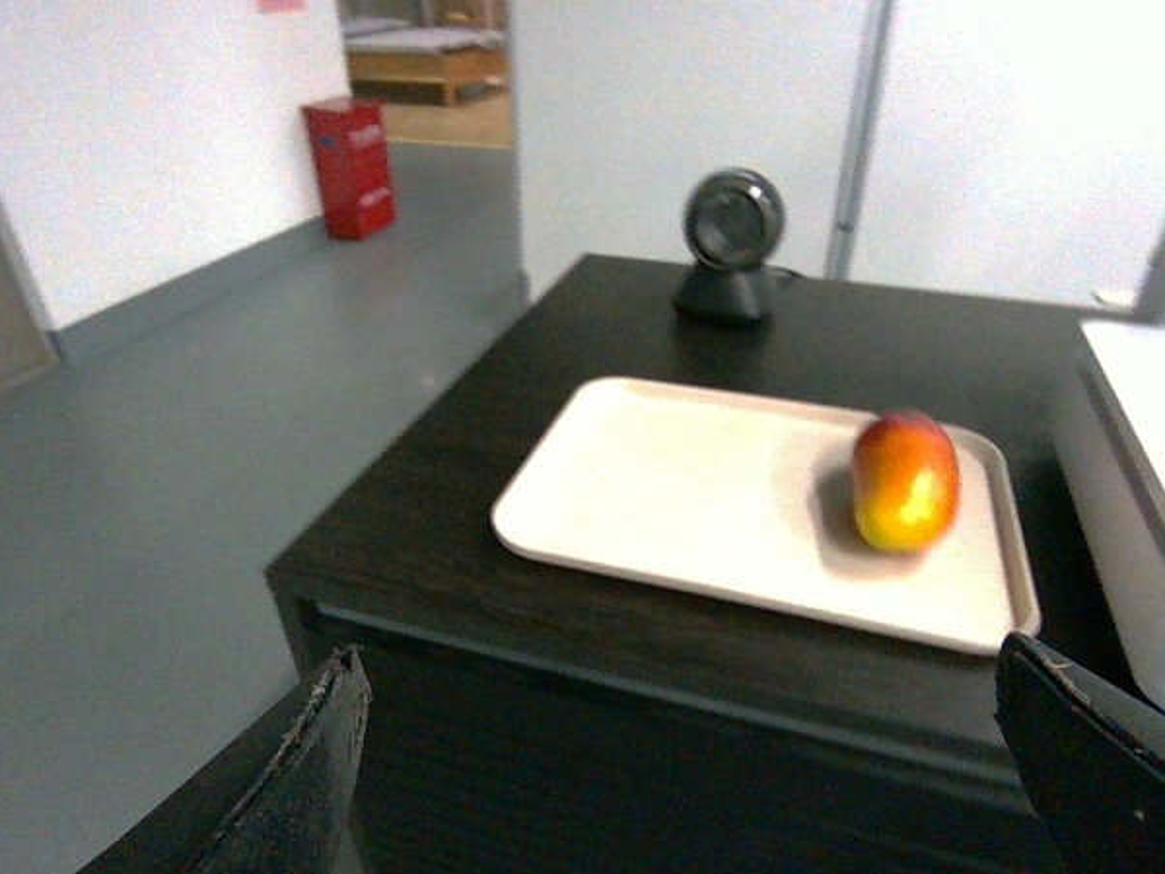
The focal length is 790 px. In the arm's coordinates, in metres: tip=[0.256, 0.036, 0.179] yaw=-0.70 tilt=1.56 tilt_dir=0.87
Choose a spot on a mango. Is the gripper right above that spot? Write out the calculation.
Mango: pixel (905, 483)
Spot straight below the gripper: below the image
Error right in the image: about 0.162 m
Error up in the image: about 0.296 m
Image right, in the arm's axes = (cos(yaw), sin(yaw)) = (cos(-0.70), sin(-0.70)) = (0.765, -0.644)
Image up, in the arm's axes = (-sin(yaw), cos(yaw)) = (0.644, 0.765)
Move = error right * image right + error up * image up = 0.162 * (0.765, -0.644) + 0.296 * (0.644, 0.765) = (0.315, 0.122) m
Target = tip + move = (0.256, 0.036) + (0.315, 0.122) = (0.571, 0.158) m
Distance to move = sqrt(0.315^2 + 0.122^2) = 0.338 m
Lined up (within 0.02 m)? 0.338 >= 0.02, so no
